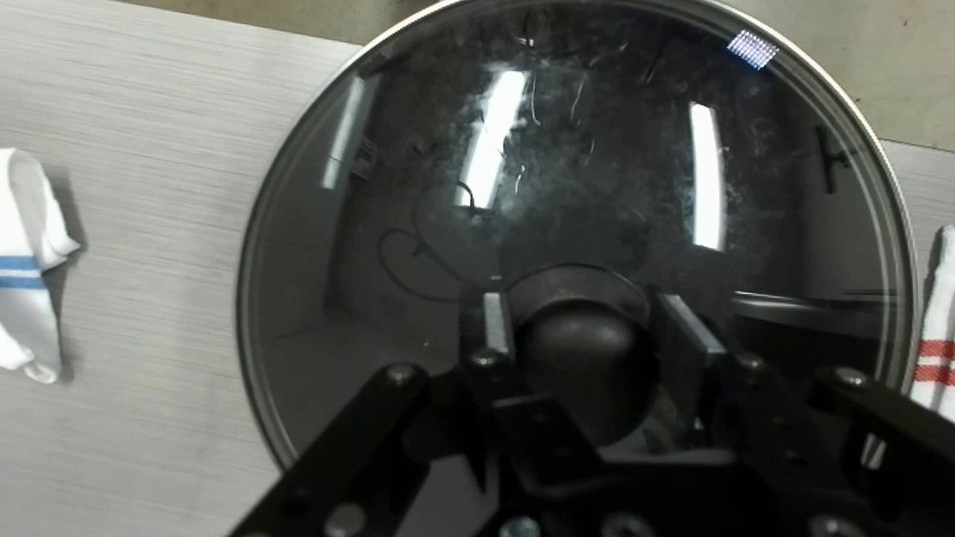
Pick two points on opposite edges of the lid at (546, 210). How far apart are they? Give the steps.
Actual size ≈ 23.8 cm
Edges: (244, 249), (888, 167)
Apparent size = √((888 − 244)² + (249 − 167)²) = 649 px
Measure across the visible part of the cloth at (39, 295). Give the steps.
Actual size ≈ 12.4 cm
Edges: (39, 164), (39, 381)
Apparent size = 381 − 164 = 217 px
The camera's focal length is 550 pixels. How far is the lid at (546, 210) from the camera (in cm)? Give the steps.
Distance from the camera = focal length × actual size / apparent size = 550 × 23.8 / 649 = 20.2 cm
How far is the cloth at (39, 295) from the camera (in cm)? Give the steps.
Distance from the camera = focal length × actual size / apparent size = 550 × 12.4 / 217 = 31.4 cm
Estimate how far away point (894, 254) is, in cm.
19.9
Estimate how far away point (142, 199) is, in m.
0.323
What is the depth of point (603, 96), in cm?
20.3
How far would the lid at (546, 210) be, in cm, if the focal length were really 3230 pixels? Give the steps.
Distance from the camera = focal length × actual size / apparent size = 3230 × 23.8 / 649 = 118.4 cm
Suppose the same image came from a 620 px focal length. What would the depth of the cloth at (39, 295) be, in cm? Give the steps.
Distance from the camera = focal length × actual size / apparent size = 620 × 12.4 / 217 = 35.4 cm
